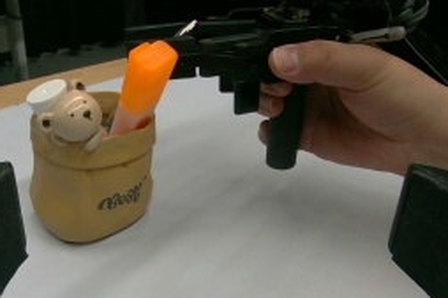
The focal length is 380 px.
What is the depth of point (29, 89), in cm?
48.8
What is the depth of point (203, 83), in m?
0.531
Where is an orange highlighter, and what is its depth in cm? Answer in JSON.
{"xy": [152, 57], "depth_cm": 19.4}
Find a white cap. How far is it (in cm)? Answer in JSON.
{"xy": [43, 94], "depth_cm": 21.8}
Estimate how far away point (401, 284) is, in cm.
25.7
